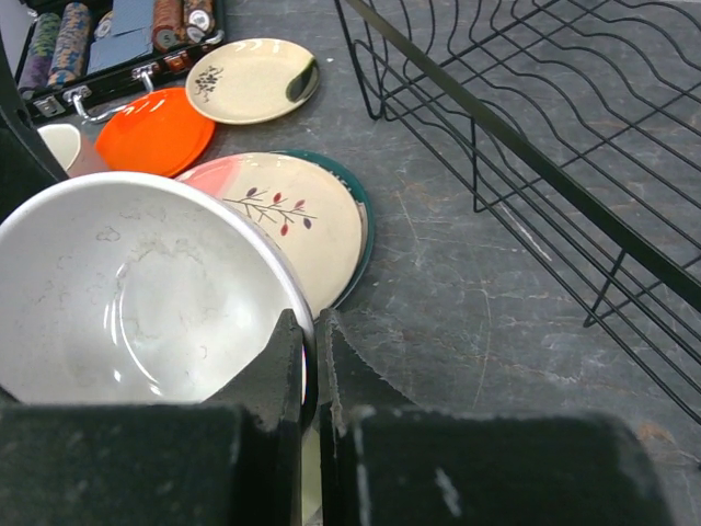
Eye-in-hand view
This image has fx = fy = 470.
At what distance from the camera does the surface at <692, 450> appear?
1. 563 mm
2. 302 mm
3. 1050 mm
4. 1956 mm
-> 2.
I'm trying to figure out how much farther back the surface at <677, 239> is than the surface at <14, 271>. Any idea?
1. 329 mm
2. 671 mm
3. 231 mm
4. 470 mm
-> 3.
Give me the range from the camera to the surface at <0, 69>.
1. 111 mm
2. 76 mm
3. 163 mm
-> 3.
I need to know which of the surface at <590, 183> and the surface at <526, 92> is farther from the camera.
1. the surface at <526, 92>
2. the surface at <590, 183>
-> 1.
